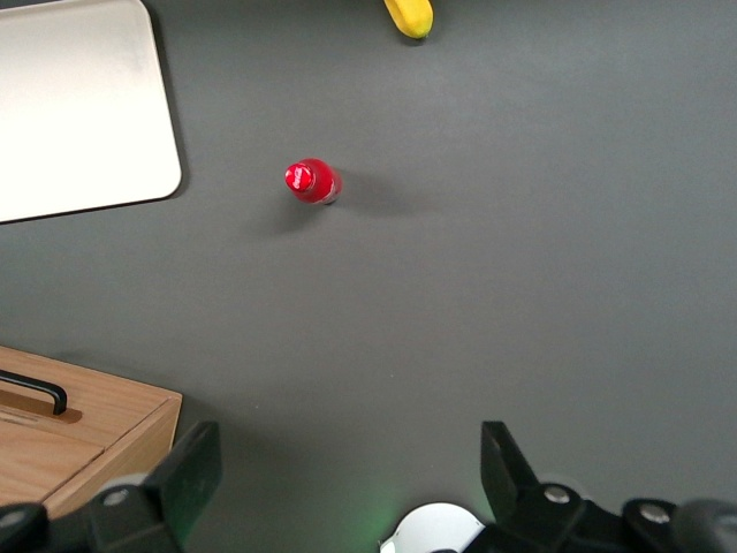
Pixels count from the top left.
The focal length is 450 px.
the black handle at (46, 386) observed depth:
558 millimetres
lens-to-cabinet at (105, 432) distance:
538 millimetres
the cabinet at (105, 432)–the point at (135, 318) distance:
176 millimetres
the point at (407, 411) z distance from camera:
660 millimetres
